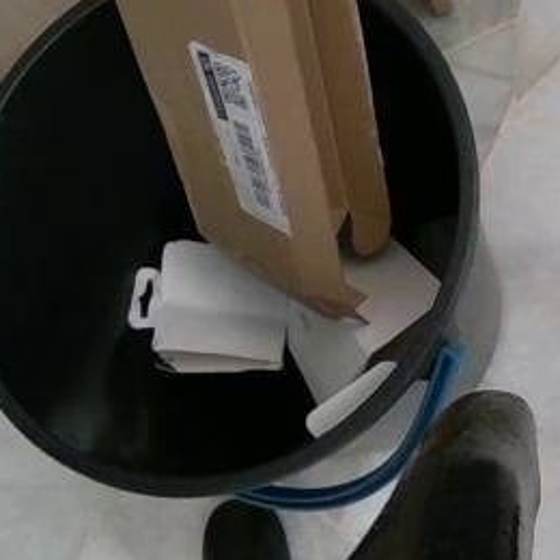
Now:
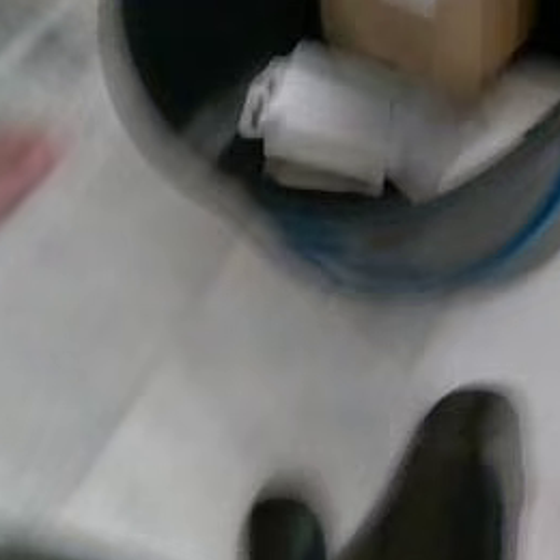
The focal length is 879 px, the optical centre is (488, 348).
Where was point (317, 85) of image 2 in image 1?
[198, 278]
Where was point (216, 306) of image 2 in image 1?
hidden
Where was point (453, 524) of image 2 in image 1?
on the gripper
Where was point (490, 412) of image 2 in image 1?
on the gripper
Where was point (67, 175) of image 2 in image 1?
out of view
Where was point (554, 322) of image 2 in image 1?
hidden
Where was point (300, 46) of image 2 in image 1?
[180, 232]
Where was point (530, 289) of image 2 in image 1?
hidden
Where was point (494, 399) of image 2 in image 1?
on the gripper
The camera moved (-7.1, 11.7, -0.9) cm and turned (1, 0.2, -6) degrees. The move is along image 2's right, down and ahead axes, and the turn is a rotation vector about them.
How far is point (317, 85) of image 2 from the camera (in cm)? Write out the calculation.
Match in image 1: (198, 278)
Lens distortion: small
Corrected for the turn = (198, 278) rotated by (-1, -0.2, 6) degrees = (203, 263)
Parallax in y = 263 - 85 = 178 px
Pixels from centre = 263 - 348 = -85 px
Depth = (focal length * move down - pixels from centre * move ahead) / parallax = (879 * 11.7 - (-85) * (-0.9)) / 178 = (10284.3 - 76.5) / 178 = 10207.8 / 178 = 57.3 cm
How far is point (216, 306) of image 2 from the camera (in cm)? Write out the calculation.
Match in image 1: hidden, so can't triangulate
Estimated depth: about 71.6 cm
